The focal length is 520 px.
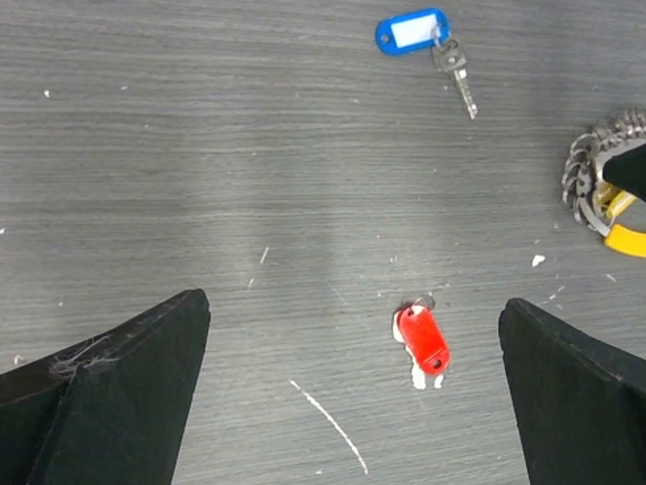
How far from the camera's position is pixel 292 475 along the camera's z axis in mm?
306

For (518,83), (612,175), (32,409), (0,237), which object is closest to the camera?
(32,409)

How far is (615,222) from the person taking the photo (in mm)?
355

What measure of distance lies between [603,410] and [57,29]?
29.6 centimetres

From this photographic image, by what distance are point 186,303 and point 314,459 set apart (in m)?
0.209

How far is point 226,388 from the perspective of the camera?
29.5 centimetres

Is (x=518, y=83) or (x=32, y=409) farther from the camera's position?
(x=518, y=83)

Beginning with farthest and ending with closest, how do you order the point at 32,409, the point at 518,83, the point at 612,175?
the point at 518,83, the point at 612,175, the point at 32,409

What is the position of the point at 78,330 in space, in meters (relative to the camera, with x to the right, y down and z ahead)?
(-0.127, 0.046, 0.277)

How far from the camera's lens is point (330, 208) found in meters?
0.307

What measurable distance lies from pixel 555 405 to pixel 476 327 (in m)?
0.234

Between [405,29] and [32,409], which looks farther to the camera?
[405,29]

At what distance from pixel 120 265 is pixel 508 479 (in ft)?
0.928

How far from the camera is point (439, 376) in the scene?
326 millimetres

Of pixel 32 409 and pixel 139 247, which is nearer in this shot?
pixel 32 409

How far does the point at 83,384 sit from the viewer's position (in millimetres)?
87

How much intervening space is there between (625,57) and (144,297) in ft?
1.182

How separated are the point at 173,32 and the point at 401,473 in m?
0.293

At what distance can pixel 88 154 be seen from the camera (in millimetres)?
277

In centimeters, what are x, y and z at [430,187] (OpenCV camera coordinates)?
(6.8, -3.4, 32.2)

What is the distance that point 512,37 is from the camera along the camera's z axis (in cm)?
33.3

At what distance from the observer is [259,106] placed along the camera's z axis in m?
0.296

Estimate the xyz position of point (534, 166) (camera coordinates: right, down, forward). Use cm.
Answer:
(14.3, -5.1, 33.9)
